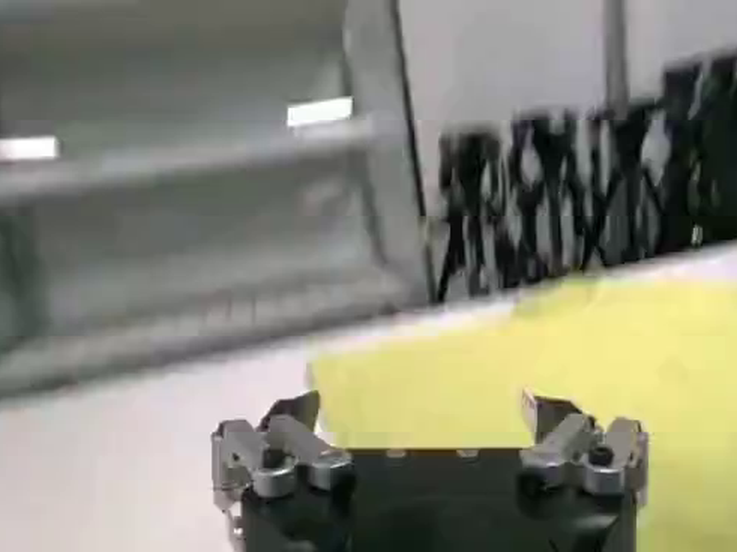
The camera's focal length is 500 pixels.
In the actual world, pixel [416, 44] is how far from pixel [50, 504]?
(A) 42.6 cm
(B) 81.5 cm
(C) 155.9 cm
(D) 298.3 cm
C
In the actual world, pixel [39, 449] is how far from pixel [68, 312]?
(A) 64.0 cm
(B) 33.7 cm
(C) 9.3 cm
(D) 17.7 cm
A
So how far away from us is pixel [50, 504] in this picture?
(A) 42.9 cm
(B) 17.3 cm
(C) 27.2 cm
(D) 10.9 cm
A
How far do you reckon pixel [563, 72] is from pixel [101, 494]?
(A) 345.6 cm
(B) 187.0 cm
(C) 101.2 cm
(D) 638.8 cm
B
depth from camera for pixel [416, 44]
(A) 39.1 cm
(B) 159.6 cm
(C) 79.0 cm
B
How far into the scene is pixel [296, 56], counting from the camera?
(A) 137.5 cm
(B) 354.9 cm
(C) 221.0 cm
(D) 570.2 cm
A
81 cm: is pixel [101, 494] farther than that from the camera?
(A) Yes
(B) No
B
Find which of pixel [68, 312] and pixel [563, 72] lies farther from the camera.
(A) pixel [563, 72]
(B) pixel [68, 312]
A
